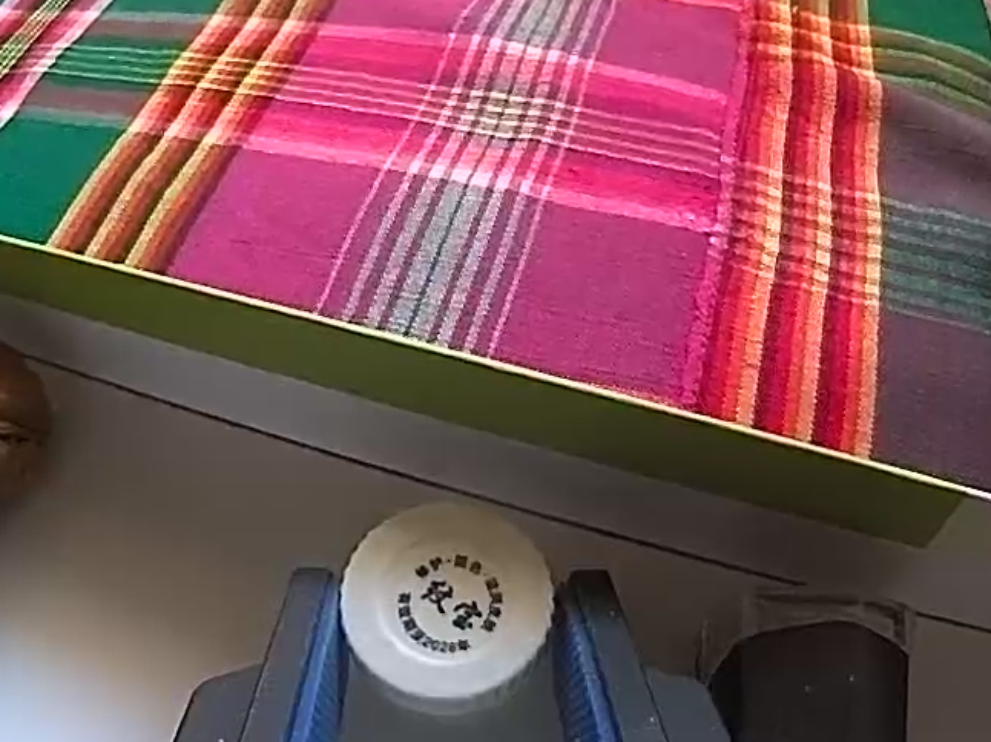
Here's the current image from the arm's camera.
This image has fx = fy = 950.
Look at the black block at pixel (816, 698): is the small white bottle to its left or its right in the photo? Return JSON. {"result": "left"}
Would a finger opening of 2 in be too small for the small white bottle? Return JSON. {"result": false}
